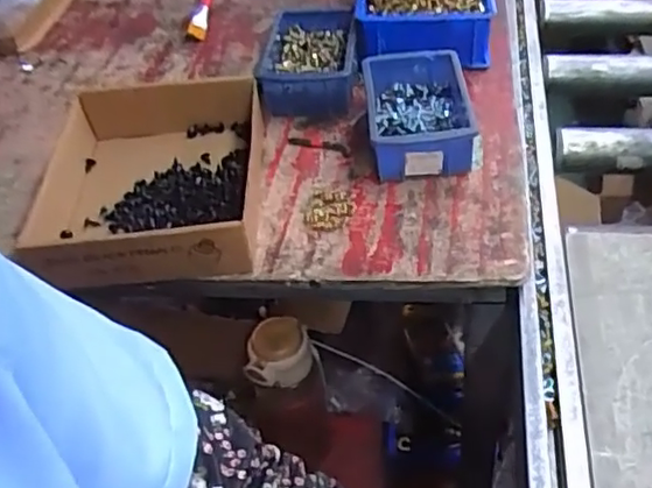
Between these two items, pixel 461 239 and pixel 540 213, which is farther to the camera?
pixel 540 213

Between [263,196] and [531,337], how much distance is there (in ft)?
0.90

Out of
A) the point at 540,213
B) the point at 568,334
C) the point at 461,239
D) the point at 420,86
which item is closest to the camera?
the point at 568,334

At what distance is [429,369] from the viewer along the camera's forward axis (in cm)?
101.8

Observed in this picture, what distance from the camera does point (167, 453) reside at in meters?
0.32

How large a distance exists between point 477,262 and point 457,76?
0.764 feet

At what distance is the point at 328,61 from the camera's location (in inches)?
29.98

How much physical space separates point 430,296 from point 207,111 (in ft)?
0.97

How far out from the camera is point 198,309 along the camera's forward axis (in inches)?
37.29

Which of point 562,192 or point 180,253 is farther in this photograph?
point 562,192

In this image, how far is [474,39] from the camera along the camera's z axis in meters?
0.72

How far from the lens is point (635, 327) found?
514 millimetres

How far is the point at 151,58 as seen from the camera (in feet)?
2.76

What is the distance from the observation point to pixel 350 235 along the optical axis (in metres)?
0.59

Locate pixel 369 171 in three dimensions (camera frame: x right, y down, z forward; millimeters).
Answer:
(41, -68, 638)

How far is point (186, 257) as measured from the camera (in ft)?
1.81

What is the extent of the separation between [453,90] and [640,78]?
278 millimetres

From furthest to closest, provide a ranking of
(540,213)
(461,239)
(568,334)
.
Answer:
(540,213) > (461,239) > (568,334)

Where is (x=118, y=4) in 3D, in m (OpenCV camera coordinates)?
(-0.276, -0.322, 0.947)

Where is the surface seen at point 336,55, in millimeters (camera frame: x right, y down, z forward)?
(12, -209, 760)

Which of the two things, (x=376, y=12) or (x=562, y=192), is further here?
(x=562, y=192)

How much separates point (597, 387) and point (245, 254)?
286mm

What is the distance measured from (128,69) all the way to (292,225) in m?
0.36
